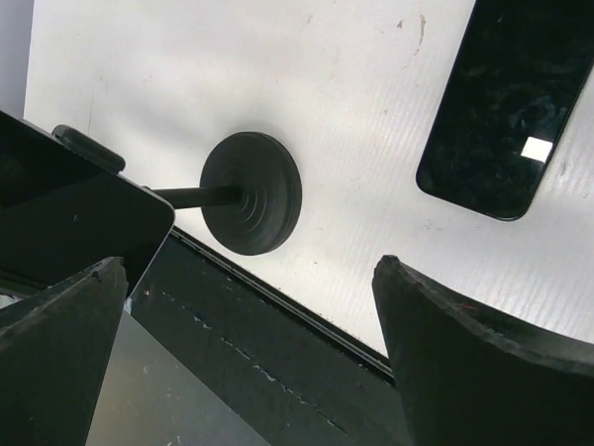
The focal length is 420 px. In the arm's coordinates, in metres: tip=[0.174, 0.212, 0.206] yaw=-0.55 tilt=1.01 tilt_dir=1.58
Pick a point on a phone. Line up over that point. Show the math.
Phone: at (544, 10)
Where the gripper would land: (424, 216)
Error right in the image ≈ 0.067 m
Error up in the image ≈ 0.124 m
Image right, in the arm's axes = (cos(yaw), sin(yaw)) = (cos(-0.55), sin(-0.55)) = (0.853, -0.523)
Image up, in the arm's axes = (-sin(yaw), cos(yaw)) = (0.523, 0.853)
Move = error right × image right + error up × image up = 0.067 × (0.853, -0.523) + 0.124 × (0.523, 0.853) = (0.122, 0.071) m
Goal = tip + move = (0.174, 0.212) + (0.122, 0.071) = (0.296, 0.283) m
Length of the move = √(0.122² + 0.071²) = 0.141 m
Lined up already (within 0.02 m)? 0.141 ≥ 0.02, so no
